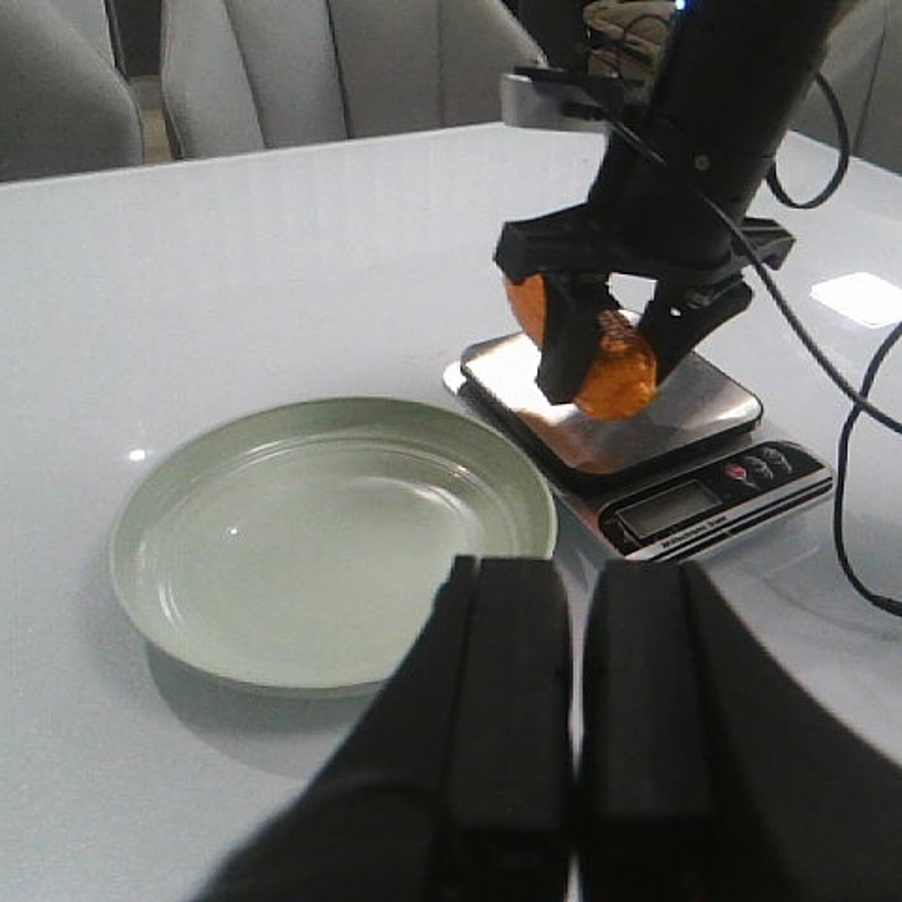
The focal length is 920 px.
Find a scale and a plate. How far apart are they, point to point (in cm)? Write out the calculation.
Scale: at (673, 480), depth ≈ 48.0 cm
Plate: at (284, 549), depth ≈ 43.6 cm
Gap across the image ≈ 19.1 cm
Depth gap = 48.0 − 43.6 = 4.4 cm
Distance = √(gap across the image² + depth gap²) = √(19.1² + 4.4²) = 19.6 cm
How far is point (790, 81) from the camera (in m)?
0.351
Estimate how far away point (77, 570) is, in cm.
42.4
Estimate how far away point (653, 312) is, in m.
0.436
